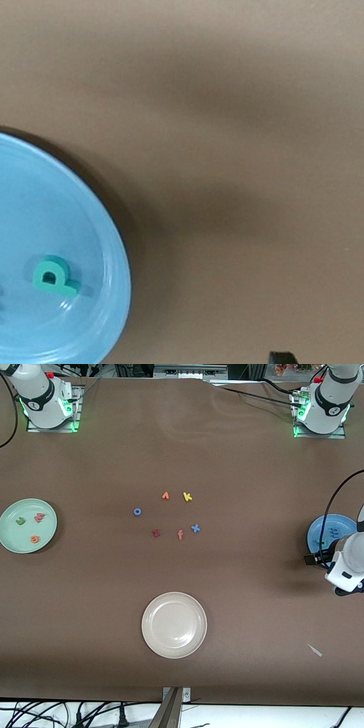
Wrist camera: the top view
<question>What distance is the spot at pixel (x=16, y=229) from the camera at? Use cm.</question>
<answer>31.5 centimetres</answer>
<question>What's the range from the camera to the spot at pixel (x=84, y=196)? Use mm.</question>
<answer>295 millimetres</answer>
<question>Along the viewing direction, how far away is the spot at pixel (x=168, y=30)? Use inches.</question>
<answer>10.5 inches</answer>
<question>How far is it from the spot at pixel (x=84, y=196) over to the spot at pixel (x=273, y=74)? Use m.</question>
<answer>0.131 metres</answer>
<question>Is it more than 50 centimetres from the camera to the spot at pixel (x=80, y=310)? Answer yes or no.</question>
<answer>No</answer>
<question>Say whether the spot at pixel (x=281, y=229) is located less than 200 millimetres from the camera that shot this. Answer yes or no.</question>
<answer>No</answer>
